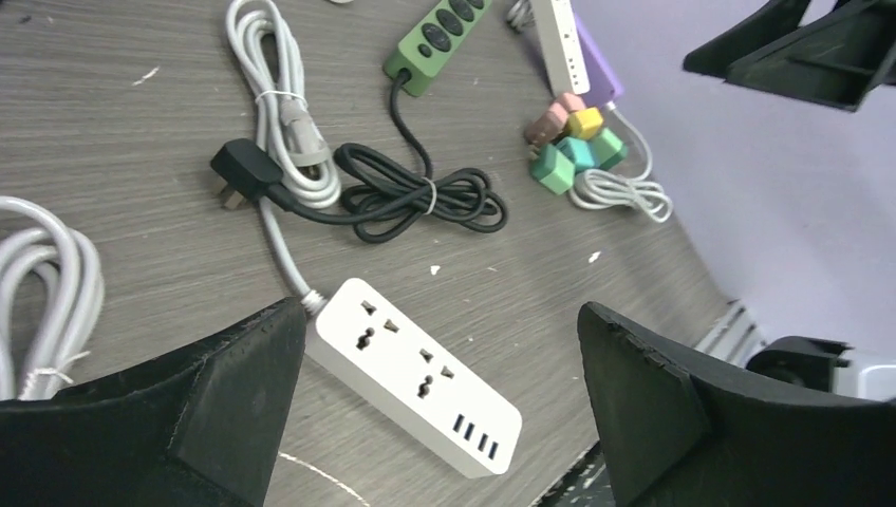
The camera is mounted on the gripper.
Can you tell me whether the plug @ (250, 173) or the white power strip @ (368, 343) is smaller in real life?
[1] the white power strip
[2] the plug
[2] the plug
Is the plug farther from the camera or closer to it than the green socket strip @ (427, 47)?
[1] closer
[2] farther
[1] closer
Direction in the image for moving the green socket strip @ (427, 47) to the plug? Choose up or down.
[1] up
[2] down
[2] down
Given that the plug won't move, must the green socket strip @ (427, 47) go left or right to reach it?
[1] left
[2] right
[1] left
Which way does the plug have to go in the picture to reach the white power strip @ (368, 343)? Up or down?
[1] down
[2] up
[1] down
When the green socket strip @ (427, 47) is the comparison point, does the white power strip @ (368, 343) sit farther from the camera or closer to it?
[1] farther
[2] closer
[2] closer
